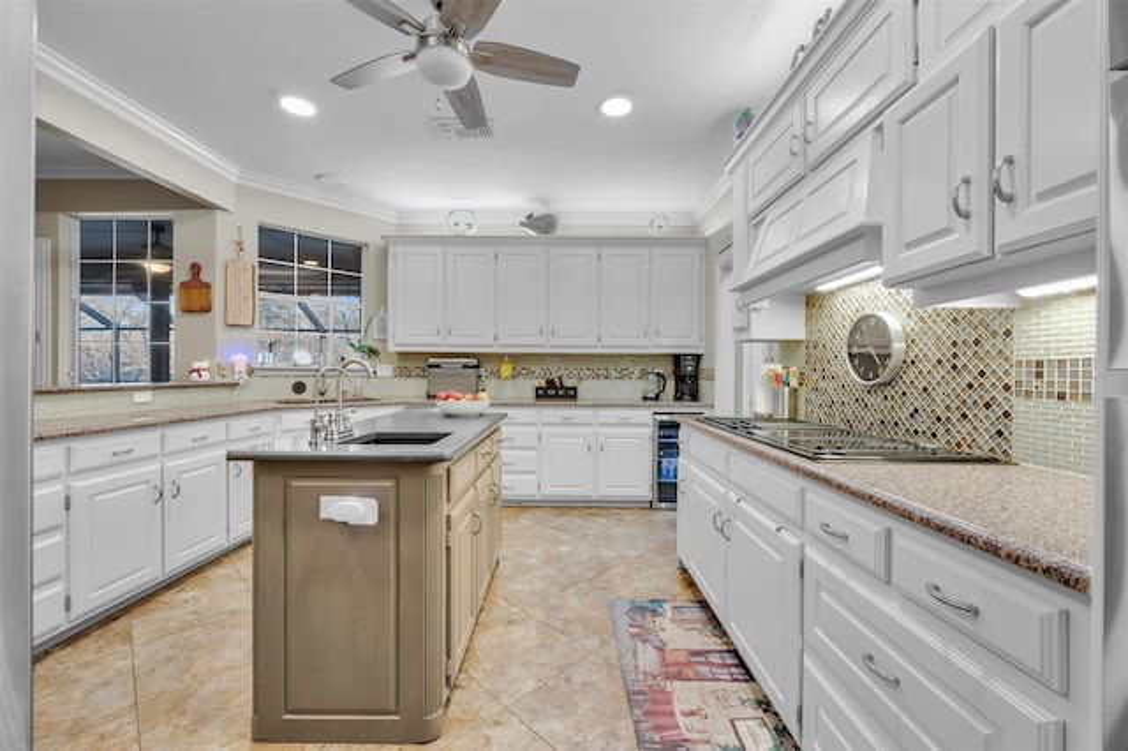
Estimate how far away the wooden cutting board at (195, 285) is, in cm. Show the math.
Edge pixels: (195, 261), (195, 313)
True size ≈ 40.1 cm
Apparent size = 313 - 261 = 52 px
Focal length ≈ 520 px
Depth = focal length * true size / apparent size = 520 * 40.1 / 52 = 401.0 cm
